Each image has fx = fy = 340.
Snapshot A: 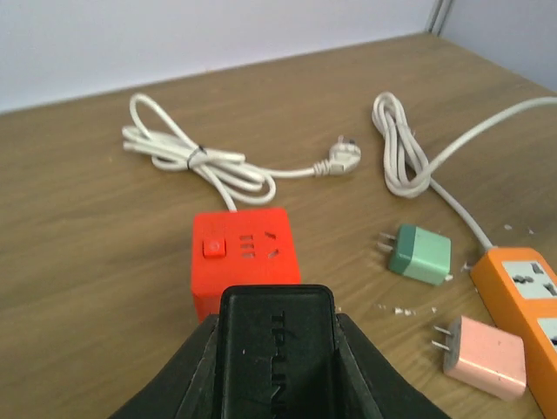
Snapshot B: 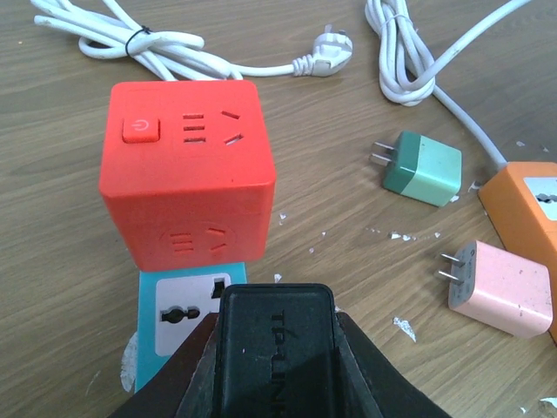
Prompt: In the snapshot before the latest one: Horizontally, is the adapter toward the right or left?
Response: right

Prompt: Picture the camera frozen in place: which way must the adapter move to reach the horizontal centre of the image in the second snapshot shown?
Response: left

